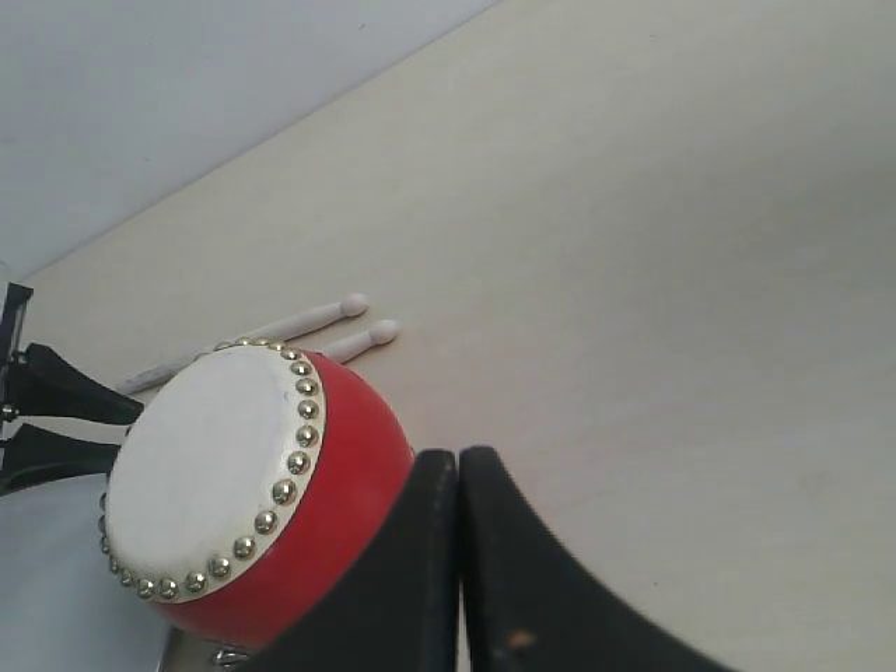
* **fingertips to the drum at column 256, row 476:** 17 cm
